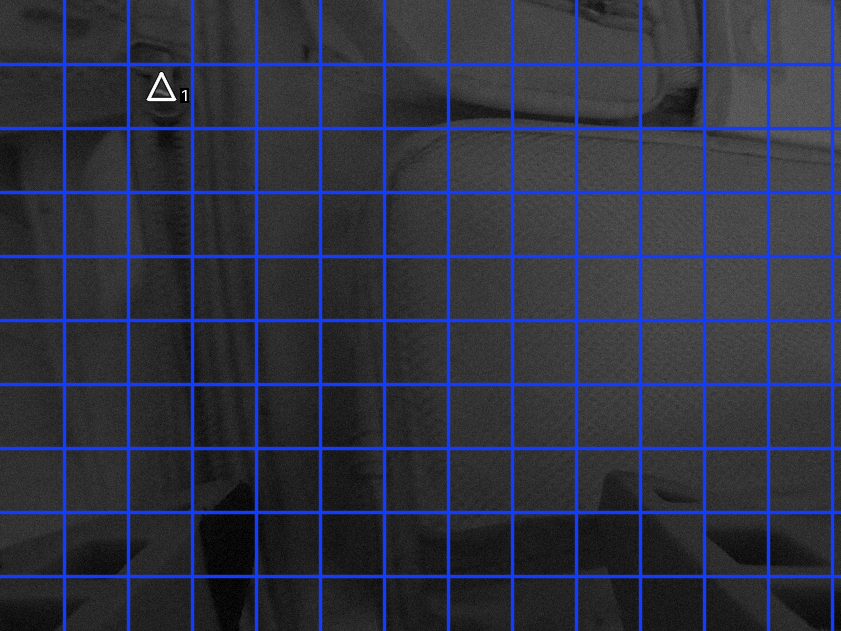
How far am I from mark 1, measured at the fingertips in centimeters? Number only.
9.8

